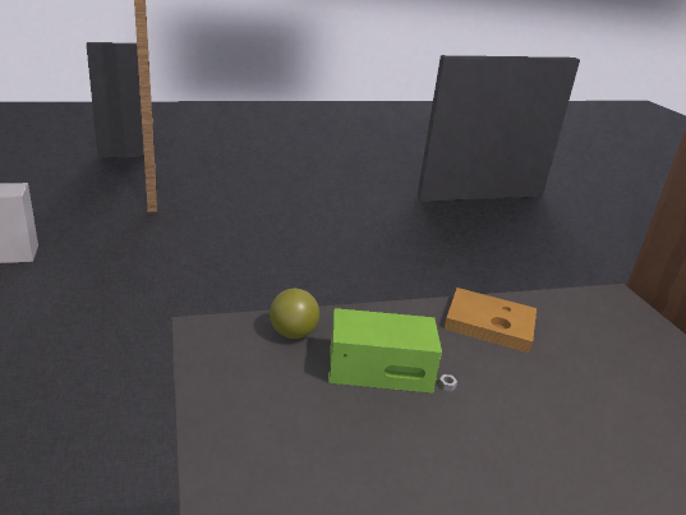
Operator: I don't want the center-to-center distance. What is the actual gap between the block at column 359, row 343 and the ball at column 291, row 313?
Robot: About 2.4 cm.
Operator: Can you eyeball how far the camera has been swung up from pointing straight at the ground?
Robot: About 60 degrees.
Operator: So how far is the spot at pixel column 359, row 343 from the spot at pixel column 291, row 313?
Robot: About 10.9 cm.
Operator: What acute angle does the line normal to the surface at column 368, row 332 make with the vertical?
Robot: About 0 degrees.
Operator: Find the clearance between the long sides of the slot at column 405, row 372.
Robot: About 1.9 cm.
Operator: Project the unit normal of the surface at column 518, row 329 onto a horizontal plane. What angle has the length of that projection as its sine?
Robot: About 1 degree.
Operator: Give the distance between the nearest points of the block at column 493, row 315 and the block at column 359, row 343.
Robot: About 7.6 cm.
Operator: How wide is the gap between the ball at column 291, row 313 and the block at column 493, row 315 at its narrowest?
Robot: About 18.9 cm.
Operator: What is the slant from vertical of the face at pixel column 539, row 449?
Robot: About 90 degrees.
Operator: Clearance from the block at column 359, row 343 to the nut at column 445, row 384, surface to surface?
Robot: About 0.9 cm.
